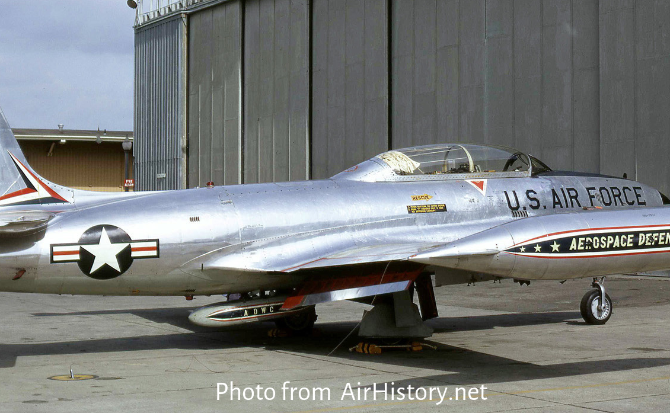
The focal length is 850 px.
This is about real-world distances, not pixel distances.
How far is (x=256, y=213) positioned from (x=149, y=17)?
3070 centimetres

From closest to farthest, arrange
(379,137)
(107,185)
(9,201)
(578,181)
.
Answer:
(9,201)
(578,181)
(379,137)
(107,185)

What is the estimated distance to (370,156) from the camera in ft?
87.5

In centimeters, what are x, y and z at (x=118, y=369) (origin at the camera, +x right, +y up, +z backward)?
(-251, -189, -994)

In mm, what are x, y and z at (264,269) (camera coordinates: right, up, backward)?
(-890, -803, -10767)

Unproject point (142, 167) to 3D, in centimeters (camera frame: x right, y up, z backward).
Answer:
(-928, 186, -4080)

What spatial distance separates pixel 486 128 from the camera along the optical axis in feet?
76.9

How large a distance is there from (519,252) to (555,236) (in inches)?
17.9

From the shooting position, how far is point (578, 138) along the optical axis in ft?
69.9

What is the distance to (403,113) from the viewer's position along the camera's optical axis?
2618 centimetres

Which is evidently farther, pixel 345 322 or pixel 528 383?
pixel 345 322

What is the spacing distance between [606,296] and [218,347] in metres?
6.43

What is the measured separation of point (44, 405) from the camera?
7.87 meters

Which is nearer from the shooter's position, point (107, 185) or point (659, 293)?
point (659, 293)

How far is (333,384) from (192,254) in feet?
9.59

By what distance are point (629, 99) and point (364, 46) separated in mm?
9953

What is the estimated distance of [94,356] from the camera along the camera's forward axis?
1102 cm

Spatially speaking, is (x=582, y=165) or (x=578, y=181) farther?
(x=582, y=165)

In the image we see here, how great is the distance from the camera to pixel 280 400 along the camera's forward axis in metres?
8.00

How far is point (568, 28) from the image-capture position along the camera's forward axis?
21.5m

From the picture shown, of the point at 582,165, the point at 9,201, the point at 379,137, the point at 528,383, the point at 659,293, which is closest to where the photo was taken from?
the point at 528,383

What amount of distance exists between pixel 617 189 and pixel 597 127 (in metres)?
8.09

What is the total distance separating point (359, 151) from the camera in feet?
90.8
